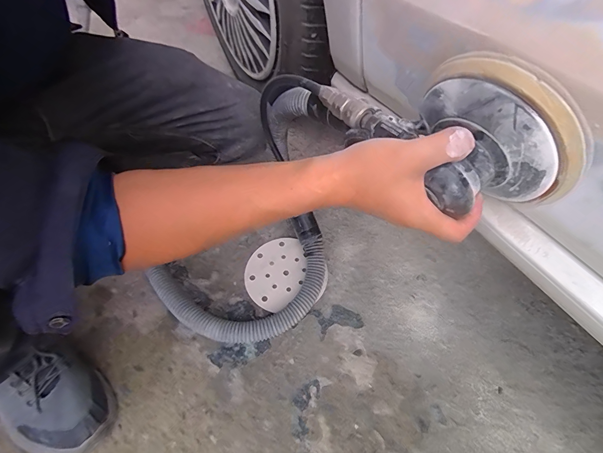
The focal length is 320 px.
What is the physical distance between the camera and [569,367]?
492 millimetres

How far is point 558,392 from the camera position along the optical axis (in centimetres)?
47.3

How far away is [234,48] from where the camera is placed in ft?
2.56

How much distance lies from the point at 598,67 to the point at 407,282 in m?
0.43

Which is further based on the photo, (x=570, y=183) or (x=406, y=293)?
(x=406, y=293)

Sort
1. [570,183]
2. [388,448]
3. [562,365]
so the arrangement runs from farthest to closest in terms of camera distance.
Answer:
[562,365], [388,448], [570,183]

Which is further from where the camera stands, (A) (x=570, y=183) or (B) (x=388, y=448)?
(B) (x=388, y=448)

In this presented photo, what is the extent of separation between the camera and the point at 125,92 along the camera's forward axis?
1.423ft

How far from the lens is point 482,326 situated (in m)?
0.54

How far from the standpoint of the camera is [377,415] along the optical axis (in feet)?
1.52

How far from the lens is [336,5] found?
0.40 m

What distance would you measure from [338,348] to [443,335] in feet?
0.57

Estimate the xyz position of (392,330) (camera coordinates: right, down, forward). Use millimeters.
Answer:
(150, 172, 536)

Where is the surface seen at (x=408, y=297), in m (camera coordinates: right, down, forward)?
(0.188, 0.124, 0.569)

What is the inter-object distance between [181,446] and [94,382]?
15.5 centimetres

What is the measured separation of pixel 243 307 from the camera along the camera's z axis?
56.2 centimetres

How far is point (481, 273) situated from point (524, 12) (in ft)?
1.51

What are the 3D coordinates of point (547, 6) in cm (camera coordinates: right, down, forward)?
(16.6, -14.9, 22.0)

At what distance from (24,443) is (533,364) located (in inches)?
28.69

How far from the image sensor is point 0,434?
1.477 feet

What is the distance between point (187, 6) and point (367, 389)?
1318mm

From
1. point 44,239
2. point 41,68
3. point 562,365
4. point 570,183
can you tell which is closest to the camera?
point 44,239
